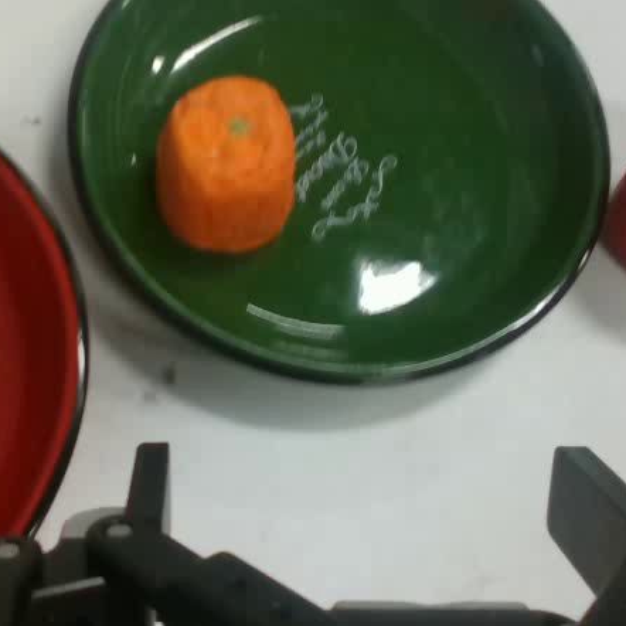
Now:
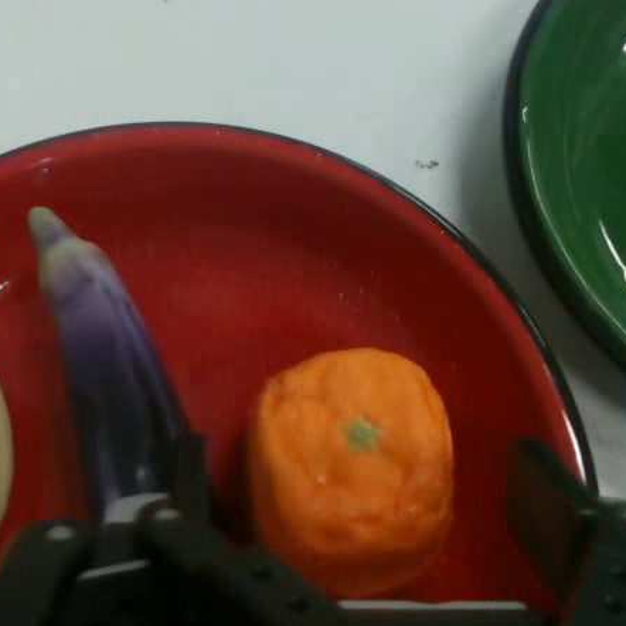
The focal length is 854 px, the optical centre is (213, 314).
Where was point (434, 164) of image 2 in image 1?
[36, 122]
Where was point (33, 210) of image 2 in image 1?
out of view
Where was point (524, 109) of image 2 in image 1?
[84, 88]
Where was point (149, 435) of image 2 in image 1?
out of view
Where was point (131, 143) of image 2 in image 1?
out of view
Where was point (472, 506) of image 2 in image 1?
[27, 371]
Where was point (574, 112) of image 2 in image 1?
[133, 91]
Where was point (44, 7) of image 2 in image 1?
out of view
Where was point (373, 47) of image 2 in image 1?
out of view
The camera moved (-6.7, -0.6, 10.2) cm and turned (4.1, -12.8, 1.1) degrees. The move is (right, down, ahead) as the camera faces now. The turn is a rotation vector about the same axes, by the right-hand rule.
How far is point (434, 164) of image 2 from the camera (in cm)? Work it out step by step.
Match in image 1: (36, 122)
Lens distortion: small
Corrected for the turn = (36, 122) rotated by (-4.1, 12.8, -1.1) degrees = (227, 190)
Shift in x = 227 - 434 = -207 px
Pixels from centre = 227 - 213 = 14 px
Depth = (focal length · move right - pixels from centre · move ahead) / shift = (854 · (-6.7) - 14 · 10.2) / (-207) = (-5721.8 - 142.8) / (-207) = -5864.6 / (-207) = 28.3 cm
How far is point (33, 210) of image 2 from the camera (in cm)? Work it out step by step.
Match in image 1: out of view, so can't triangulate
Depth ≈ 27.2 cm
